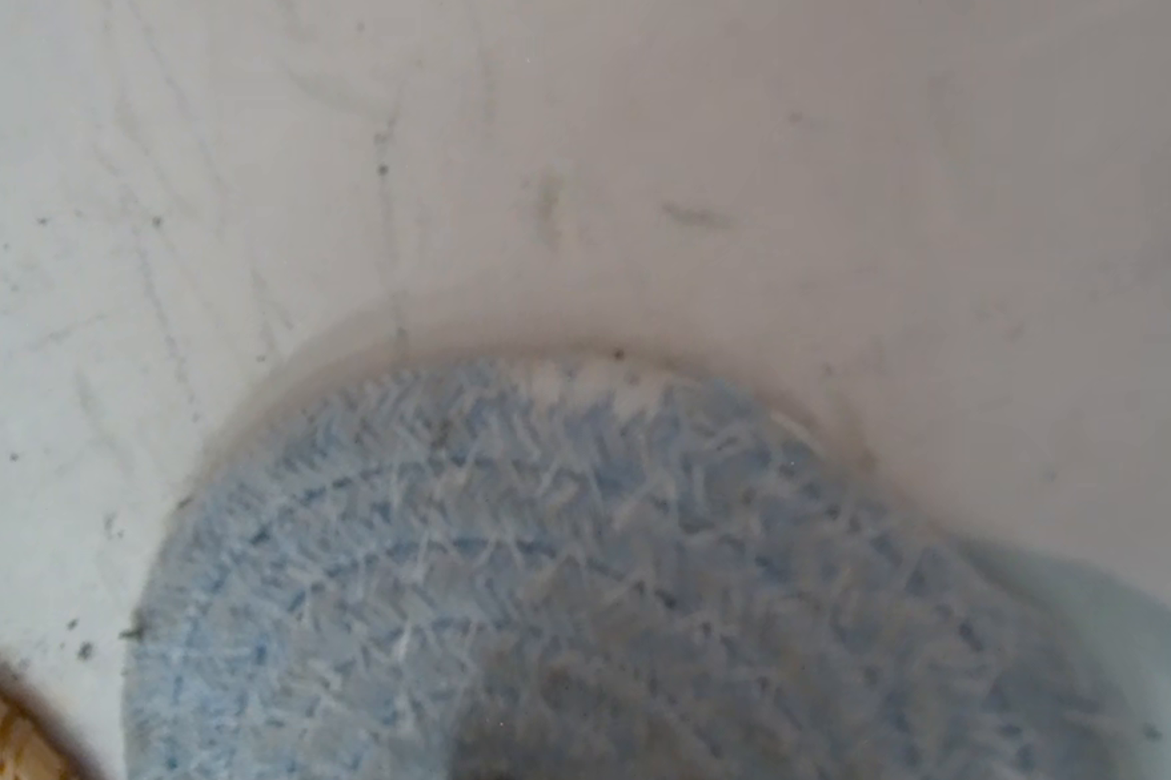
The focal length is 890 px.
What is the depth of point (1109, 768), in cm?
8.0
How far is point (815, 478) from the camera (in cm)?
8.2
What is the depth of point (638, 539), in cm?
8.7
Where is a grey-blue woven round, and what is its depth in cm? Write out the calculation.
Location: (605, 588)
Opposite edges: (123, 716), (1127, 716)
Apparent size = 1127 - 123 = 1004 px
Real size: about 10.9 cm
Depth = focal length * real size / apparent size = 890 * 10.9 / 1004 = 9.7 cm
